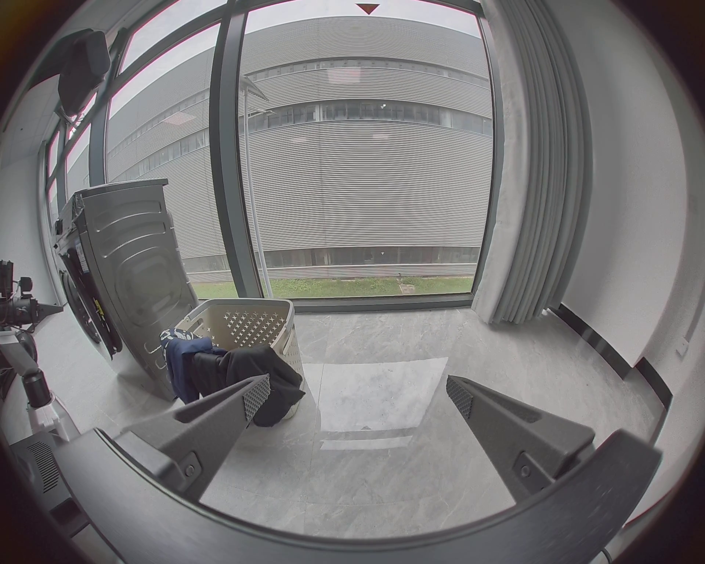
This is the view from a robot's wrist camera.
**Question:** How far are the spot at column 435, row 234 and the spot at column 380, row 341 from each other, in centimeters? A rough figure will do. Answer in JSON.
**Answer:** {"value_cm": 68}

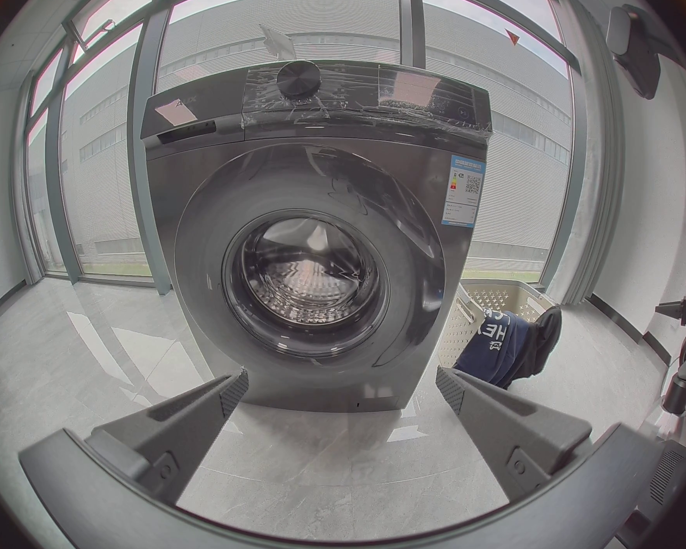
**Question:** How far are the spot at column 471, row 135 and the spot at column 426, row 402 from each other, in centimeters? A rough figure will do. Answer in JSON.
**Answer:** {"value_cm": 76}

